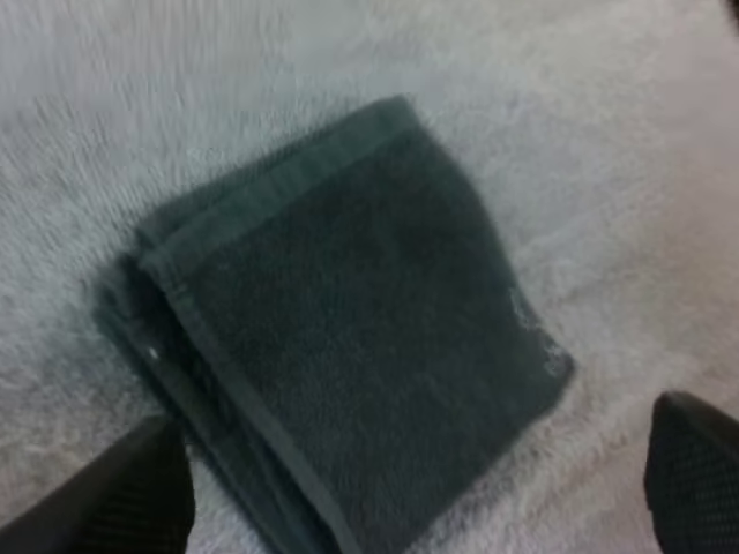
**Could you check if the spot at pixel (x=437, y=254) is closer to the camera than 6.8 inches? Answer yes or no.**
No

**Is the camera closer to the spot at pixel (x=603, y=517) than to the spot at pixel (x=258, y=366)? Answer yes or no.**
No

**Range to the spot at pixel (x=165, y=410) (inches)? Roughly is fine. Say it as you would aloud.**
Nine inches

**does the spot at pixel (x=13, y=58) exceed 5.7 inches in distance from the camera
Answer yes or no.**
Yes

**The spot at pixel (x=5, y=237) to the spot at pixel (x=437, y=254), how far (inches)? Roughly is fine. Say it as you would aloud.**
Six inches

